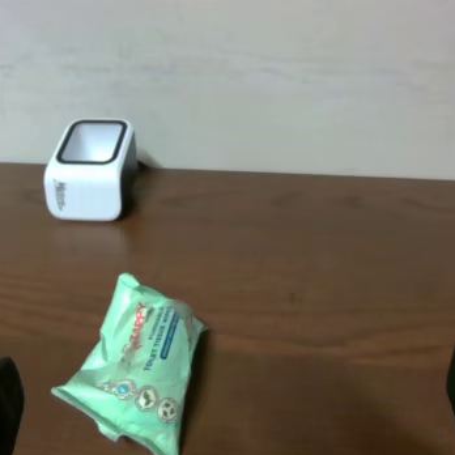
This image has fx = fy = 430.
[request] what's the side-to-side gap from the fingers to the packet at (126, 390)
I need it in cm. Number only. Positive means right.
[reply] -5.7
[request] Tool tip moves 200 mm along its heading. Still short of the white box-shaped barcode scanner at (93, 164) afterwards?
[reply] Yes.
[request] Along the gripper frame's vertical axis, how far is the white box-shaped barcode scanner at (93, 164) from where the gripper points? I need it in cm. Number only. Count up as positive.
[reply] -5.2
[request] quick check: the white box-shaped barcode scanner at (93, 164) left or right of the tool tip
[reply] left
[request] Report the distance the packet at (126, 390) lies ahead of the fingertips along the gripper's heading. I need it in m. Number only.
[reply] 0.111
